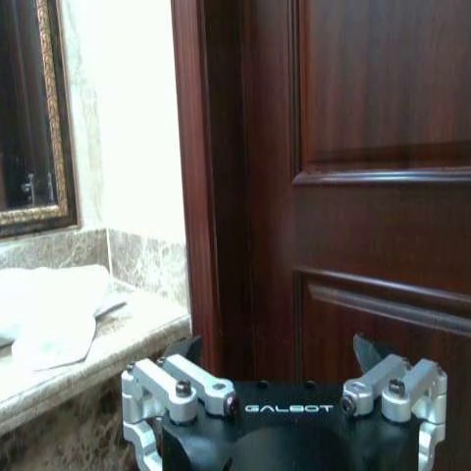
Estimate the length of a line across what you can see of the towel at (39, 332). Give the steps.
Physical span ≈ 18.9 cm
Opposite edges: (37, 268), (41, 370)
Apparent span = √((41 - 37)² + (370 - 268)²) = 102 px
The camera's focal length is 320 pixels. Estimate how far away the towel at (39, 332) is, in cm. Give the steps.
Distance = focal length · physical span / apparent span = 320 · 18.9 / 102 = 59.3 cm
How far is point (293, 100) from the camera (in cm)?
61.2
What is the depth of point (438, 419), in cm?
15.0
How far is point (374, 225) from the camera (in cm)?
54.4
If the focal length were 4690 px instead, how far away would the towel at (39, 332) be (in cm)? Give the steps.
Distance = focal length · physical span / apparent span = 4690 · 18.9 / 102 = 869.0 cm
